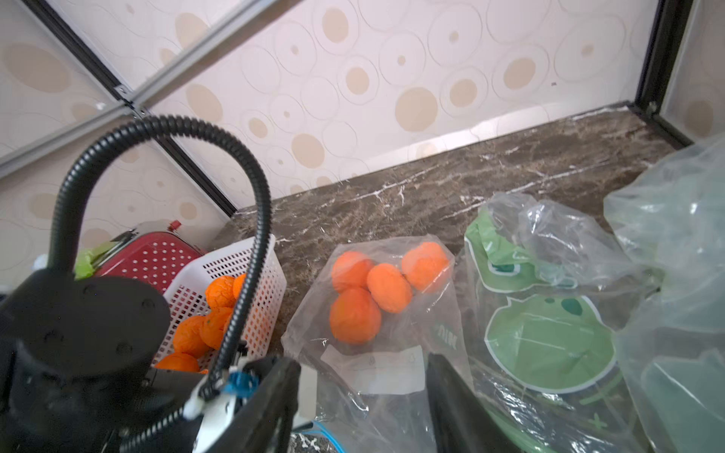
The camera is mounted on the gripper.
The width across the orange at pixel (356, 319) works out to 7.6 cm.
From the viewpoint of this photo, the orange at pixel (356, 319) is 35.5 cm away.
The camera is separated from the white basket by 54.7 cm.
